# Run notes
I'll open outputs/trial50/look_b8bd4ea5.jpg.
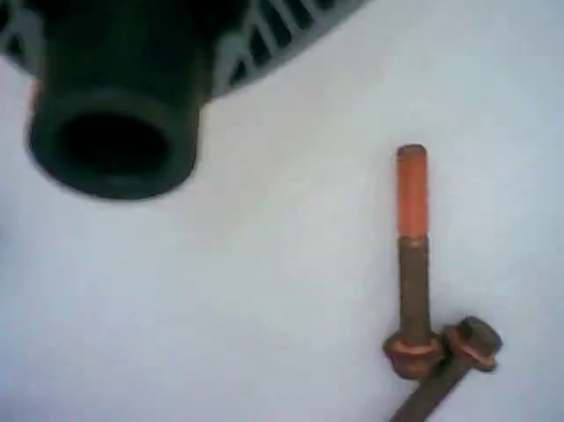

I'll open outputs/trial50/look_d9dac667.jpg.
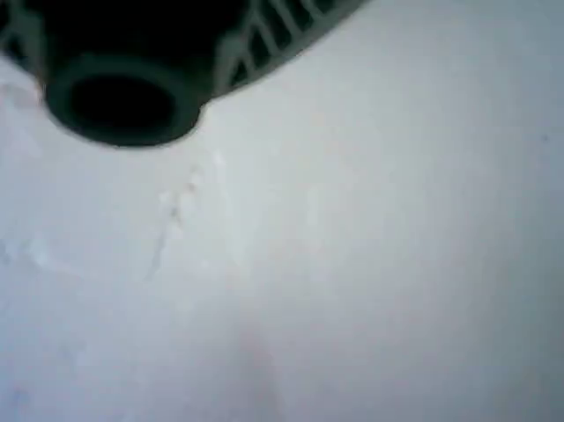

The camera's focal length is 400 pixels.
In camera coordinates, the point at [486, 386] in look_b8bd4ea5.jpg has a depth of 228 millimetres.
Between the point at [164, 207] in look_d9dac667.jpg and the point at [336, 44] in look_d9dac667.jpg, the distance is 123 millimetres.
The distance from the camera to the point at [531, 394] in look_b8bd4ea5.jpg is 227 millimetres.
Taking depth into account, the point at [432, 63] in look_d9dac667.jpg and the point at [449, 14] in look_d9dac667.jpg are 23 millimetres apart.
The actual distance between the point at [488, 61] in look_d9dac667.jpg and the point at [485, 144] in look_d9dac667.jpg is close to 41 millimetres.
